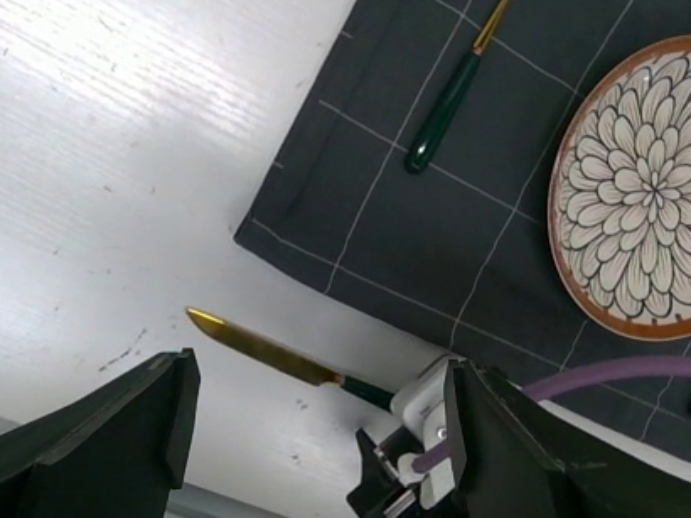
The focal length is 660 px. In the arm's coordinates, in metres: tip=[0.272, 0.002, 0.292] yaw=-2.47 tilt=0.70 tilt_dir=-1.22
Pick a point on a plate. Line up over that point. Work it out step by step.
Plate: at (678, 183)
Spot straight below the gripper: (221, 227)
Error right in the image ~ 0.325 m
Error up in the image ~ 0.026 m
Image right, in the arm's axes = (cos(yaw), sin(yaw)) = (cos(-2.47), sin(-2.47)) = (-0.783, -0.622)
Image up, in the arm's axes = (-sin(yaw), cos(yaw)) = (0.622, -0.783)
Move = error right * image right + error up * image up = 0.325 * (-0.783, -0.622) + 0.026 * (0.622, -0.783) = (-0.238, -0.223) m
Goal = tip + move = (0.272, 0.002) + (-0.238, -0.223) = (0.034, -0.221) m
Distance to move = sqrt((-0.238)**2 + (-0.223)**2) = 0.326 m
Lined up before moving (within 0.02 m)? 0.326 >= 0.02, so no
